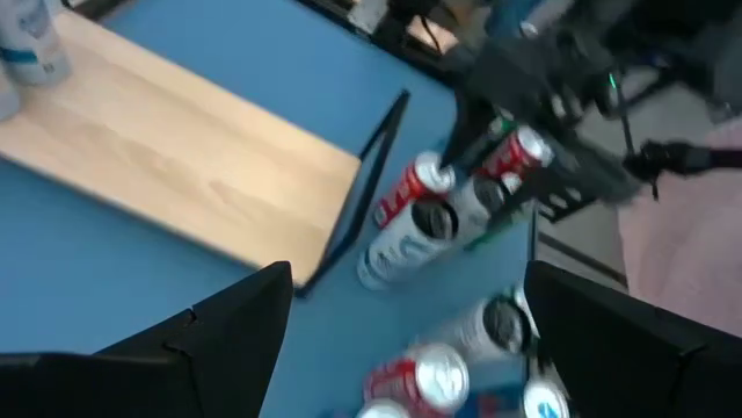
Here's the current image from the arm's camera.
Question: How far forward must the end effector still travel before its fingertips draw level with the white canned beverage located at (419, 236) in cm?
Answer: around 24.3 cm

Question: How far should the hand move laterally to line up with the white canned beverage located at (419, 236) in cm?
Answer: 3.3 cm to the right

